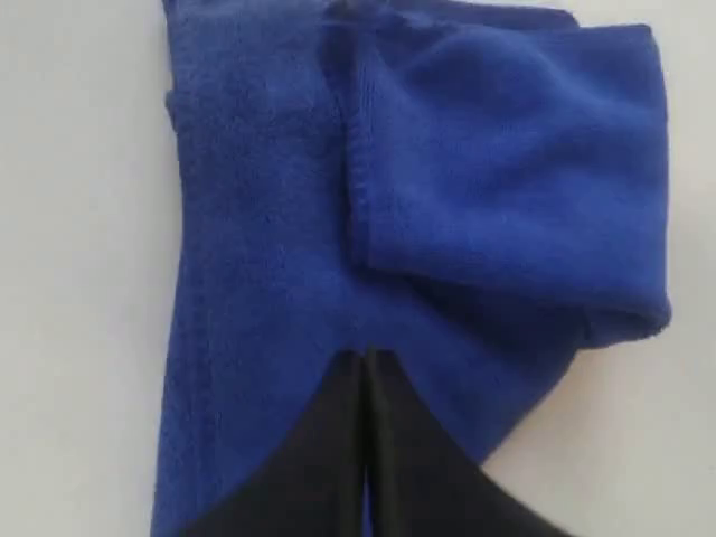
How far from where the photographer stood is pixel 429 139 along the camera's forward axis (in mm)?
178

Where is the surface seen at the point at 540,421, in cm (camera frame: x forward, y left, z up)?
(23.4, -7.8, -7.5)

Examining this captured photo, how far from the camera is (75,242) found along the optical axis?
17.2cm

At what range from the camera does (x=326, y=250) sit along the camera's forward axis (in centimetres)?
16.5

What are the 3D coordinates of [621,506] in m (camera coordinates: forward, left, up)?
(0.241, -0.115, -0.114)

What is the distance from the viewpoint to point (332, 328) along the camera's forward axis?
0.522 feet

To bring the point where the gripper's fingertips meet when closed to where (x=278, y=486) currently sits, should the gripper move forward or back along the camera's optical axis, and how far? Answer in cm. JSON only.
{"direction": "back", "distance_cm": 5.0}

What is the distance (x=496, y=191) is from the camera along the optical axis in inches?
7.01

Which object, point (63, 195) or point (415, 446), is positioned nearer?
point (415, 446)

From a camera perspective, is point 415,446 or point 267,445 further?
point 267,445

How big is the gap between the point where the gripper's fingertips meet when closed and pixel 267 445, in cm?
4.4

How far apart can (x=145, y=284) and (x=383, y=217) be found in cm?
7.9

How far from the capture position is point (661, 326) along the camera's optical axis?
191mm

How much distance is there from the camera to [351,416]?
0.288ft

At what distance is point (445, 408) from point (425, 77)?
108 mm

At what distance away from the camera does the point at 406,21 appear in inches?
7.18

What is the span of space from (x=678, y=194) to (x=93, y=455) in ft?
0.901

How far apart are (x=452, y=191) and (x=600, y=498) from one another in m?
0.159

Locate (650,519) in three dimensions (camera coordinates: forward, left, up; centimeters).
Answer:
(24.5, -13.0, -12.2)

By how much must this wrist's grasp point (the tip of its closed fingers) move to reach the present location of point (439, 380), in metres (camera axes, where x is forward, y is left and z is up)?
(0.054, -0.025, -0.011)

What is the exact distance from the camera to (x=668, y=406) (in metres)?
0.256

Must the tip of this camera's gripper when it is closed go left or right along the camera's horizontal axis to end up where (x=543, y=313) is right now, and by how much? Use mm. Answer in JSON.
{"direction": "right", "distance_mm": 62}

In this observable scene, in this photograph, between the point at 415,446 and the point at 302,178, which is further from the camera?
the point at 302,178

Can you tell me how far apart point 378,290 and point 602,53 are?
117 millimetres

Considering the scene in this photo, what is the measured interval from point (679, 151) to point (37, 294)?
286 mm
